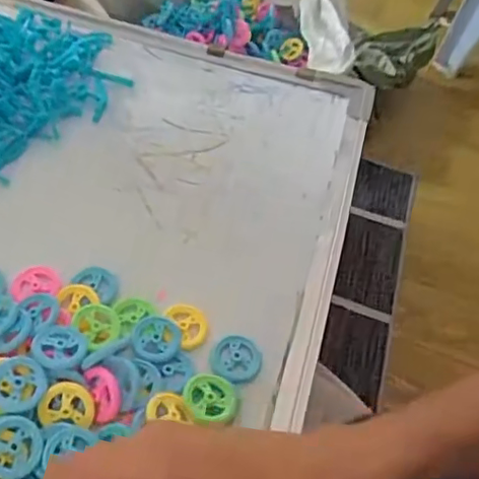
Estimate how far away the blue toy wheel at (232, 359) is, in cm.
34.1
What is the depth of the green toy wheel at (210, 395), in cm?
32.2
